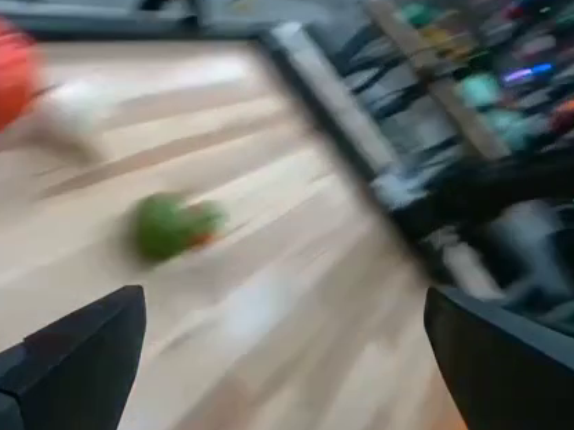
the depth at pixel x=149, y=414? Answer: 27.7 cm
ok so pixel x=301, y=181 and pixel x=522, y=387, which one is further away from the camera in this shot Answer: pixel x=301, y=181
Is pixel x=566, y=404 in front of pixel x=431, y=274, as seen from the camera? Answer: yes
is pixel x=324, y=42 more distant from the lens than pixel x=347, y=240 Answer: yes
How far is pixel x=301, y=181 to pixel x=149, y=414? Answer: 35.1 cm
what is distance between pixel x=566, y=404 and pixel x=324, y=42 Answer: 222.7 cm
